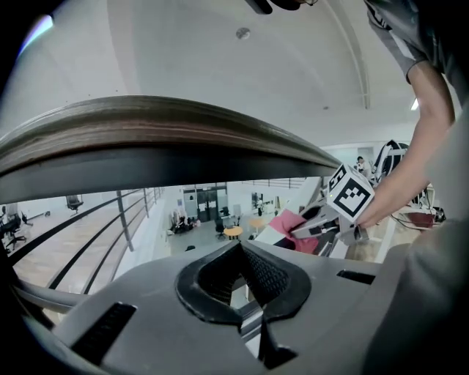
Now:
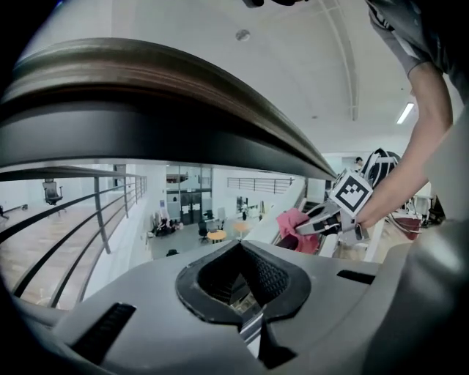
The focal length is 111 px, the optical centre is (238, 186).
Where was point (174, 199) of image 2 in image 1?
[191, 198]
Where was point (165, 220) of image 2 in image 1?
[183, 218]
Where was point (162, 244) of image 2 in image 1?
[181, 241]
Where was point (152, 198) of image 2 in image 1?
[169, 197]
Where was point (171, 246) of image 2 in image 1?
[190, 243]
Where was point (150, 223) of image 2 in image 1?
[169, 221]
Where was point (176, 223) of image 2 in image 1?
[194, 220]
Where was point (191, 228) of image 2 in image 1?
[208, 225]
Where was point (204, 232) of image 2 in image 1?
[220, 229]
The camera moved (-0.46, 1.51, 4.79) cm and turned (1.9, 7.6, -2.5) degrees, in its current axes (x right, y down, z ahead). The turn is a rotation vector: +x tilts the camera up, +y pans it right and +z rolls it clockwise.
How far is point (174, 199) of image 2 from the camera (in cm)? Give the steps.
Same point in image 1: (191, 198)
Lens distortion: small
Corrected for the turn = (191, 198) rotated by (-1.9, -7.6, 2.5) degrees = (172, 200)
Disparity in x = 172 − 174 = -2 px, too small to triangulate
Depth by eye ≈ 719.1 cm
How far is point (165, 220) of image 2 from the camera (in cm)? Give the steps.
Same point in image 1: (183, 218)
Lens distortion: too large to triangulate
Depth by eye ≈ 609.5 cm
